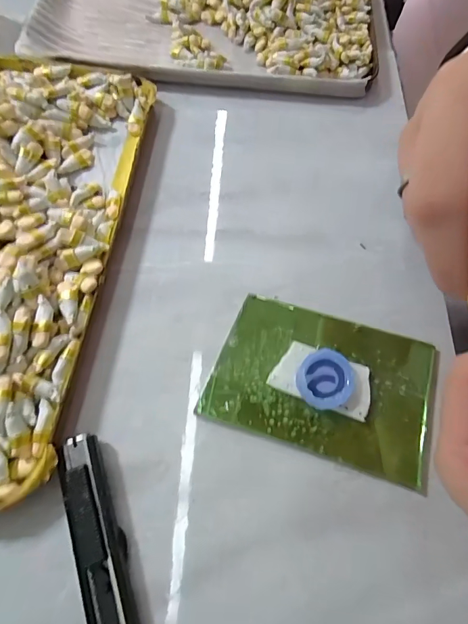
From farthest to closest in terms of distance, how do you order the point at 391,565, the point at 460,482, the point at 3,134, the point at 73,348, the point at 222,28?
1. the point at 222,28
2. the point at 3,134
3. the point at 73,348
4. the point at 391,565
5. the point at 460,482

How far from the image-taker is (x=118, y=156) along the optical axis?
24.2 centimetres

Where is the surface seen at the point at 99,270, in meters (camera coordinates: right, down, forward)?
(-0.062, -0.021, 0.200)

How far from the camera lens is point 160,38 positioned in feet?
0.93

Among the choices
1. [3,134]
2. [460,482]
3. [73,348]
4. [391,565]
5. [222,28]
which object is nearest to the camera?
[460,482]

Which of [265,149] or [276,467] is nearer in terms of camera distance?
[276,467]

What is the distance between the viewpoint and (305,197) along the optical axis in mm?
230

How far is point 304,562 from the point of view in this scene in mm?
161

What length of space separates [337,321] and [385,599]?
0.12 meters

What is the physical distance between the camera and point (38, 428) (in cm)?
17.6

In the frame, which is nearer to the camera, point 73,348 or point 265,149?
point 73,348

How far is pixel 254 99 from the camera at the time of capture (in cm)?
26.3

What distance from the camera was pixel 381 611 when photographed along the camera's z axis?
0.500ft

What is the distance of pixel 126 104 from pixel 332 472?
24.3 cm

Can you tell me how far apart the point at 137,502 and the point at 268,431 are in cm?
6.0

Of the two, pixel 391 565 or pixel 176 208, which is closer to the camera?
pixel 391 565

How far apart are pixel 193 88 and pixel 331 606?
29.9cm

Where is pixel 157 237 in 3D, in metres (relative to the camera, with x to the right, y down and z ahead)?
(-0.040, -0.042, 0.223)

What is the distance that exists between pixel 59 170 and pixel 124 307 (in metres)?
0.09

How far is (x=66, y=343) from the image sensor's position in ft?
0.62

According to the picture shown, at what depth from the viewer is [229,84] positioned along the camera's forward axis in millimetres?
261

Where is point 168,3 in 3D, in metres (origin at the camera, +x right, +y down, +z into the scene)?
(-0.046, -0.230, 0.285)

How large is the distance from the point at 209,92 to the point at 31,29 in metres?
0.12
